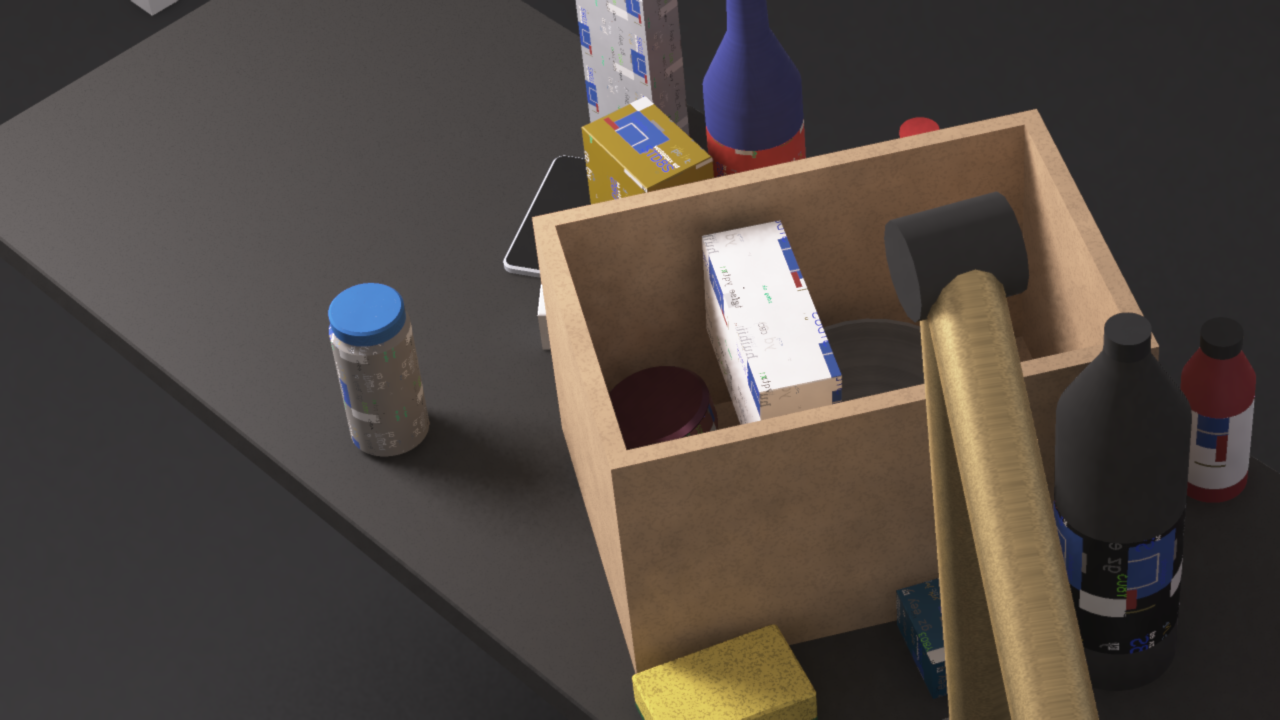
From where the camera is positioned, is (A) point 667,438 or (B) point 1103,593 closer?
(B) point 1103,593

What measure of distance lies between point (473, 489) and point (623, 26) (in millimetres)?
418

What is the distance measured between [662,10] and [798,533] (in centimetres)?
54.7

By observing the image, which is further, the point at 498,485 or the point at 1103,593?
the point at 498,485

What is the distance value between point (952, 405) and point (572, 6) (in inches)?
98.83

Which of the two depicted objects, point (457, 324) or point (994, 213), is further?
point (457, 324)

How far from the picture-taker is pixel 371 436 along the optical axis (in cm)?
230.4

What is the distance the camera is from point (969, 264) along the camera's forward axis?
1679 mm

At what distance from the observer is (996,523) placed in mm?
1626

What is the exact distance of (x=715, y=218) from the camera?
220.0 centimetres

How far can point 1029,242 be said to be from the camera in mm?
2269

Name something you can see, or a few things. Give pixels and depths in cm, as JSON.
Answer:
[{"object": "bottle", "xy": [1219, 412], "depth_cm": 215.7}]

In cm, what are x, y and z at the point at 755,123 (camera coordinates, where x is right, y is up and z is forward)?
(8.8, 18.0, 229.7)

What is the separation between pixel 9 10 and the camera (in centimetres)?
420.3

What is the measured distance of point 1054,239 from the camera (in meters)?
2.19

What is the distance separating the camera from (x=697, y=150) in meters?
2.29

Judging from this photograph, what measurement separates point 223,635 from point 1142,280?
1176mm

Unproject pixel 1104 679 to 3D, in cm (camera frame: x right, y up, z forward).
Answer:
(32.3, -22.2, 210.1)
